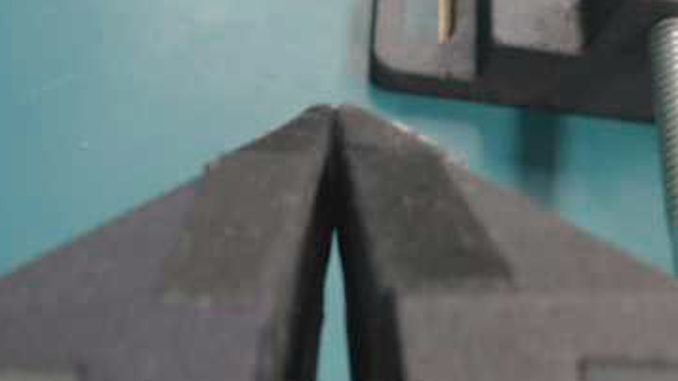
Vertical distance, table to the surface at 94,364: 0.221 meters
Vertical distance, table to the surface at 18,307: 0.216 meters
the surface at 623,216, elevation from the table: 0.000 meters
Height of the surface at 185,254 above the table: 0.212 meters
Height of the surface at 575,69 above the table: 0.021 meters
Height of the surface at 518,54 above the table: 0.024 meters
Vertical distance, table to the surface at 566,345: 0.223 meters
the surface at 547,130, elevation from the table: 0.000 meters
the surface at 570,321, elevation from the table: 0.223 meters
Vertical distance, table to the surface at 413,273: 0.218 meters
